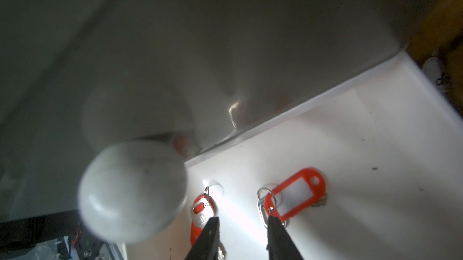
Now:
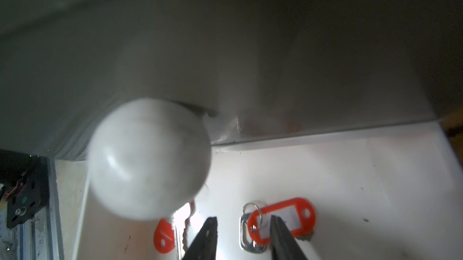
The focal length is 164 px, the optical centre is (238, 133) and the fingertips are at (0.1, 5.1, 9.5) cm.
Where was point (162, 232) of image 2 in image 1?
[196, 236]
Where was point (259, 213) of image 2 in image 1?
[272, 195]
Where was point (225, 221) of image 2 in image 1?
[245, 210]
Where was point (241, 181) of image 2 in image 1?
[249, 170]
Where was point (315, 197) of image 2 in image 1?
[320, 162]
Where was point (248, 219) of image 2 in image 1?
[264, 203]
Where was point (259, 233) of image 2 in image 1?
[277, 211]
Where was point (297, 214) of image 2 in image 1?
[306, 184]
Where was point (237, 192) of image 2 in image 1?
[248, 182]
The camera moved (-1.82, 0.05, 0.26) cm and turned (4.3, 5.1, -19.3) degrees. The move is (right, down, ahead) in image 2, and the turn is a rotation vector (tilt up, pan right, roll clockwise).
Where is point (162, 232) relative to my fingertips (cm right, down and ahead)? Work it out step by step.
Same point in image 1: (196, 236)
Lens distortion: small, but non-square pixels can throw off triangulation
Estimated depth ≈ 14.1 cm
Right of the camera ≈ -6.5 cm
Down from the camera ≈ 8.0 cm
Offset = (right, down, depth) − fingertips = (-6.5, 8.0, 14.1) − (0.1, 5.1, 9.5) = (-6.6, 2.9, 4.6) cm
If I closed now, would that point be between the fingertips? no
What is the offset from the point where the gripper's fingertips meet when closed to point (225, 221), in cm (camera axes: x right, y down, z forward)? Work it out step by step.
Same point in image 1: (245, 210)
Lens distortion: small, but non-square pixels can throw off triangulation
Estimated depth ≈ 13.1 cm
Right of the camera ≈ -1.0 cm
Down from the camera ≈ 6.6 cm
Offset = (right, down, depth) − fingertips = (-1.0, 6.6, 13.1) − (0.1, 5.1, 9.5) = (-1.1, 1.5, 3.6) cm
If I closed now, would that point be between the fingertips? no
